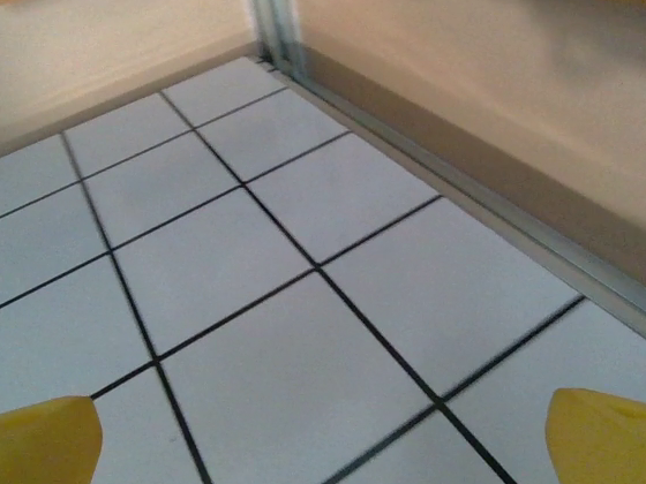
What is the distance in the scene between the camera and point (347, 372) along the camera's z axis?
215mm

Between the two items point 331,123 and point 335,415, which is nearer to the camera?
point 335,415

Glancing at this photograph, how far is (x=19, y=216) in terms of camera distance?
339 millimetres

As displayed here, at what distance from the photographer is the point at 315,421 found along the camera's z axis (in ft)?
0.66

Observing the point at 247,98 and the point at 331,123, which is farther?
the point at 247,98

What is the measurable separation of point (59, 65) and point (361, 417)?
0.42 meters

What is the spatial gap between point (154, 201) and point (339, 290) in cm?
16.5

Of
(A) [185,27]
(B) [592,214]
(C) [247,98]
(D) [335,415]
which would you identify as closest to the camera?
(D) [335,415]

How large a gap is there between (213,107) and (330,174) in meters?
0.16

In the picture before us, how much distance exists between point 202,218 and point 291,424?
16.0cm

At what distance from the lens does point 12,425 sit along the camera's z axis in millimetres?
76

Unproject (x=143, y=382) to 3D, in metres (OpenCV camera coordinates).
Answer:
(-0.091, 0.071, 0.225)

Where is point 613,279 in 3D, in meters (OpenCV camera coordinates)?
(0.146, 0.019, 0.232)

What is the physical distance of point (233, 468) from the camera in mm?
190

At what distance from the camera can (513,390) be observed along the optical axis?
0.20m

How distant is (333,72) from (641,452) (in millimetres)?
449

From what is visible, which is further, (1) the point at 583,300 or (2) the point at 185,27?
(2) the point at 185,27

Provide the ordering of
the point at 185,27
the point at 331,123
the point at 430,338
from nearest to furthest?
1. the point at 430,338
2. the point at 331,123
3. the point at 185,27

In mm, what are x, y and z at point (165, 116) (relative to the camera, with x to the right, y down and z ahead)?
(-145, -115, 415)

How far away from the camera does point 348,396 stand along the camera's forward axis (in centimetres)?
20.6

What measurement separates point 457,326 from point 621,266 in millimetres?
132

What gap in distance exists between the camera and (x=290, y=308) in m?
0.25

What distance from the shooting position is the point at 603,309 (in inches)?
8.72
